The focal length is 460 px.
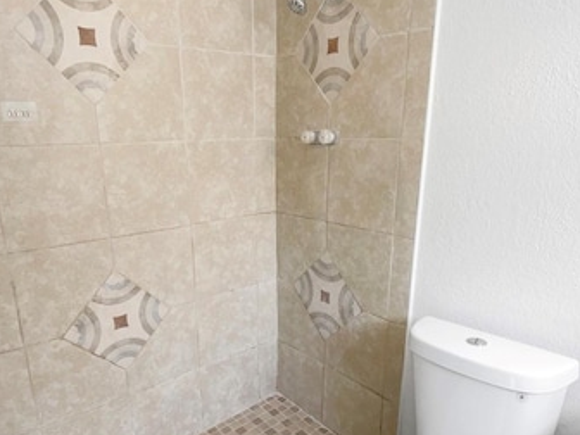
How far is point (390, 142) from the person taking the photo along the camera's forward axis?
1.46 m

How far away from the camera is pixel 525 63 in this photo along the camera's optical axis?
3.86 ft

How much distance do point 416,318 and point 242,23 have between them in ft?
3.90

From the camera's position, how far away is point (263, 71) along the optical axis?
1.78 m

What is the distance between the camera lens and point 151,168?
154 cm

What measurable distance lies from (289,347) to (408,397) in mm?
606

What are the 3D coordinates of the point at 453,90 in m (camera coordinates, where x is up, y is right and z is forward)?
(0.34, 0.44, 1.31)

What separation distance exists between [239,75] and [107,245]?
0.77 metres

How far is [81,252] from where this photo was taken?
143cm

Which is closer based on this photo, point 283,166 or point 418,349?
point 418,349

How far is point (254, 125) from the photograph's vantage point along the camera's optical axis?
1785 millimetres

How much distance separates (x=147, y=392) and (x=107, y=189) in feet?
2.56

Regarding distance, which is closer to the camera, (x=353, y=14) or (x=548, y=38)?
(x=548, y=38)

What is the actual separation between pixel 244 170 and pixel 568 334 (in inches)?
46.4

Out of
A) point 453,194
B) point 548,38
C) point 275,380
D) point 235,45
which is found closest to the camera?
point 548,38

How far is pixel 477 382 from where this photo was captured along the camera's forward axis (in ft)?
3.73

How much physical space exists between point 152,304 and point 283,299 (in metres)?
0.58

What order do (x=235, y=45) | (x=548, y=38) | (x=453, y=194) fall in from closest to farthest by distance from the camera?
(x=548, y=38), (x=453, y=194), (x=235, y=45)

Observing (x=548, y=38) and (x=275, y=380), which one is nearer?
(x=548, y=38)

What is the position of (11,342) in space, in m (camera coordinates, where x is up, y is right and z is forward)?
(-0.38, -0.85, 1.32)

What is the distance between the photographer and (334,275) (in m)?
1.70

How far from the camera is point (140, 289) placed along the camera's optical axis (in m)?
1.58

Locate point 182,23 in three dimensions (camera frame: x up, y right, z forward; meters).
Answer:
(0.63, -0.36, 1.56)
